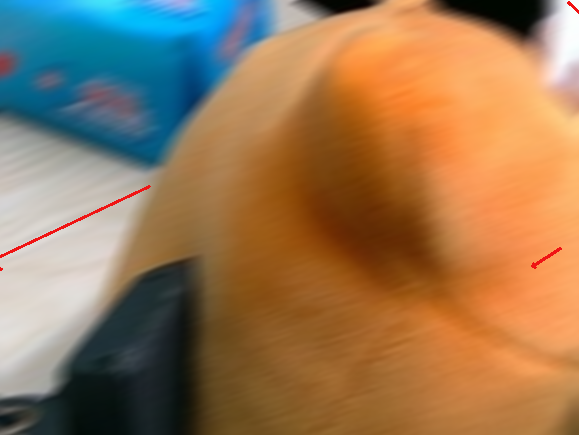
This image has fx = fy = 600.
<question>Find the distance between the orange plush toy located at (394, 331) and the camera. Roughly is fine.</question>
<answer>7 centimetres</answer>
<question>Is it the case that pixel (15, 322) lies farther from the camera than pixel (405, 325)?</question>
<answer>Yep</answer>
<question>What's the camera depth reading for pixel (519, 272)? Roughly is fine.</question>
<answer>7 centimetres</answer>
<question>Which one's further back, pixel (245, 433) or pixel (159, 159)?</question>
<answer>Pixel (159, 159)</answer>
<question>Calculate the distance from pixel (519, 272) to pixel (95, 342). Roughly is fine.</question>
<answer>5 centimetres</answer>
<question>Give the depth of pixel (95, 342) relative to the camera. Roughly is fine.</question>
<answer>7 centimetres</answer>
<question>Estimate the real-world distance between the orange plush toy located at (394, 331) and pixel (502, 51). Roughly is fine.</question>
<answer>4 centimetres</answer>
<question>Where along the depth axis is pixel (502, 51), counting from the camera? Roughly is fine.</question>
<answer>8 centimetres</answer>
